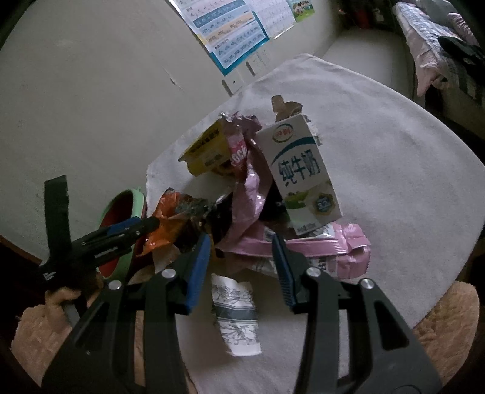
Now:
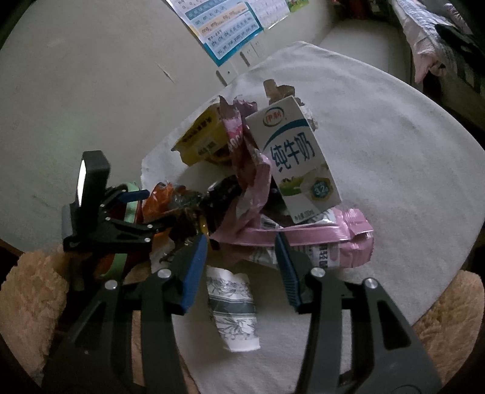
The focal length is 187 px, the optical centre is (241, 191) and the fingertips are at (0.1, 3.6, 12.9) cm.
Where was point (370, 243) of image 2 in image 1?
[366, 257]
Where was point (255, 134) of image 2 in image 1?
[264, 149]
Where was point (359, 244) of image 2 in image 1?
[356, 257]
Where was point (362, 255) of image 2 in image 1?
[359, 268]
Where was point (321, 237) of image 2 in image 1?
[320, 250]
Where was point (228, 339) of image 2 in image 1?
[231, 344]
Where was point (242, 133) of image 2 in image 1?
[247, 148]
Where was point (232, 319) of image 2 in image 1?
[236, 325]
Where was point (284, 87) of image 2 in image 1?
[292, 103]
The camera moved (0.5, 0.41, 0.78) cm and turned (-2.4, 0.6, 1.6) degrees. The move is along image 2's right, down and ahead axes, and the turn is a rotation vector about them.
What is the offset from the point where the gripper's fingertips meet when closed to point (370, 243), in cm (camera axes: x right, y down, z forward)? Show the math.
Same point in image 1: (366, 257)
Lens distortion: too large to triangulate
Estimated depth ~ 12.1 cm
Right of the camera ~ 10.5 cm
Down from the camera ~ 4.3 cm
From the fingertips = (right, down, depth) - fingertips = (10.5, 4.3, 12.1) - (0.1, 3.6, 12.9) = (10.4, 0.7, -0.8) cm
Would the fingertips close on that exact spot? no
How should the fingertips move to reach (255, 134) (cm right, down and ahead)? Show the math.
Same point in image 1: (264, 149)
Lens distortion: small
Corrected for the turn = (264, 149) rotated by (2.4, -0.6, -1.6) degrees = (261, 140)
Shift in x = 261 - 255 = 6 px, too small to triangulate
Estimated depth ~ 15.6 cm
Right of the camera = (x - centre x) * depth / focal length = (255 - 241) * 15.6 / 187 = 1.2 cm
Down from the camera = (y - centre y) * depth / focal length = (134 - 191) * 15.6 / 187 = -4.8 cm
From the fingertips = (right, down, depth) - fingertips = (1.2, -4.8, 15.6) - (0.1, 3.6, 12.9) = (1.1, -8.4, 2.7) cm
Would the fingertips close on that exact spot? no
